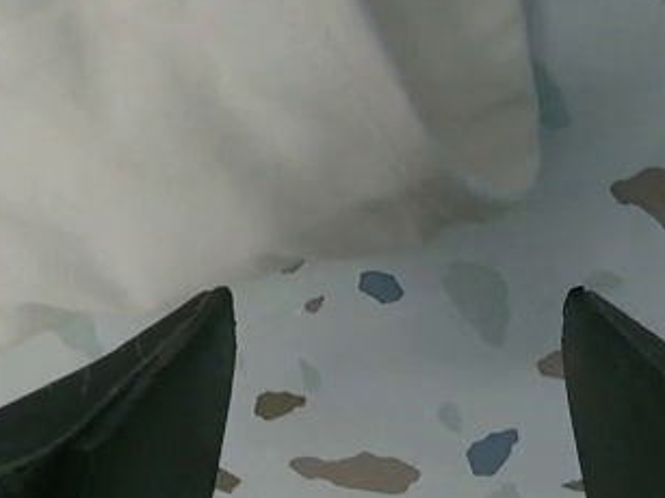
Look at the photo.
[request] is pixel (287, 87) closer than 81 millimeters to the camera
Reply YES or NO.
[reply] NO
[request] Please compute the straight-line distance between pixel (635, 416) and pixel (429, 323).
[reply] approximately 8.5 centimeters
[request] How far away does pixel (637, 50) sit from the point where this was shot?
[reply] approximately 15.2 centimeters
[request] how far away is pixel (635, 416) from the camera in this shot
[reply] approximately 10.3 centimeters
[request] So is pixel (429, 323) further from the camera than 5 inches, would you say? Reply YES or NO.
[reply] YES
